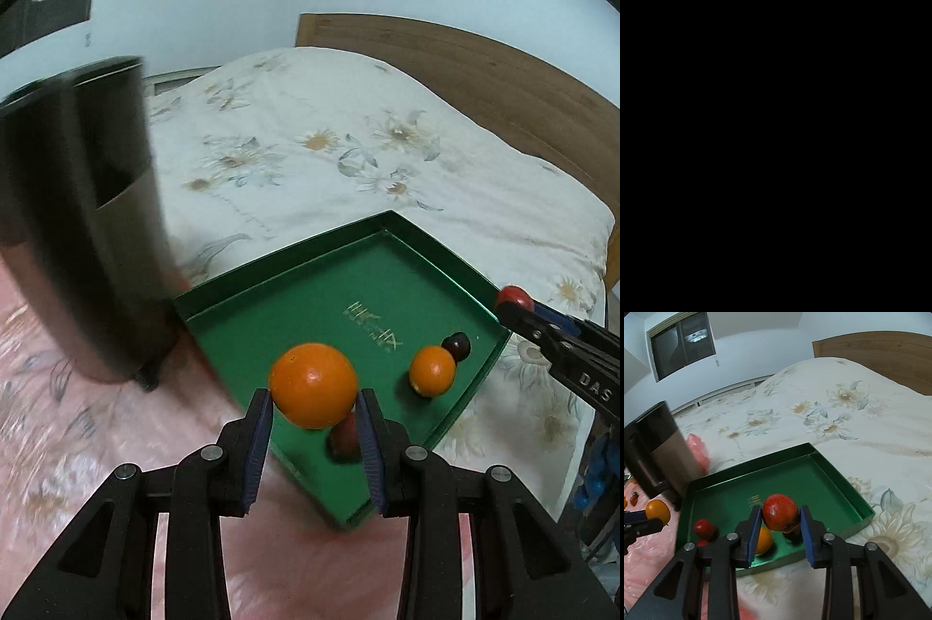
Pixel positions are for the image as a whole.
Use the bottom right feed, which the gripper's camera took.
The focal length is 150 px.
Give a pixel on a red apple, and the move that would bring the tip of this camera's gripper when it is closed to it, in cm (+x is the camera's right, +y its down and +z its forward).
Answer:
(780, 512), offset (-0.1, -0.7, -2.6)

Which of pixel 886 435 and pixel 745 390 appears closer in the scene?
pixel 886 435

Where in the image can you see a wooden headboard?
(903, 354)

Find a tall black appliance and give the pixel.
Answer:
[654, 454]

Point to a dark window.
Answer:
(682, 343)

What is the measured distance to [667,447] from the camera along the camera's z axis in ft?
0.77

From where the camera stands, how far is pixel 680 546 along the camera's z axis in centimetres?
17.5

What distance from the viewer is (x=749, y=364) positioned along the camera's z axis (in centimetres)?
156.7

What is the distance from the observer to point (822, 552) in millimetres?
60

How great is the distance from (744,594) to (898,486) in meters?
0.30

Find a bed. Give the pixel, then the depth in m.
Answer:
[855,425], 0.381 m

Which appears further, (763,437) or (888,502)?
(763,437)

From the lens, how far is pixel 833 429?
1.279 ft

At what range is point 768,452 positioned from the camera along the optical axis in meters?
0.36

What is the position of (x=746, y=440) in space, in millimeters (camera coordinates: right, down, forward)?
(-98, -80, 442)

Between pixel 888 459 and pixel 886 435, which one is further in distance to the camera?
pixel 886 435

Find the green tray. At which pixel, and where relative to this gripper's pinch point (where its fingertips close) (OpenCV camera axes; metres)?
(841, 477), offset (0.103, -0.021, 0.100)

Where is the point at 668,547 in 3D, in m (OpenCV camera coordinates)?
(-0.209, 0.151, 0.183)

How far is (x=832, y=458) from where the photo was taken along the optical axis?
0.31 metres

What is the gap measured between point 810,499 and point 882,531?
13.5cm

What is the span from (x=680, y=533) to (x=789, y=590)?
197mm

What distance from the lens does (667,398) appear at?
144.0cm

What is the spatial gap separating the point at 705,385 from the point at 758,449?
1817 mm
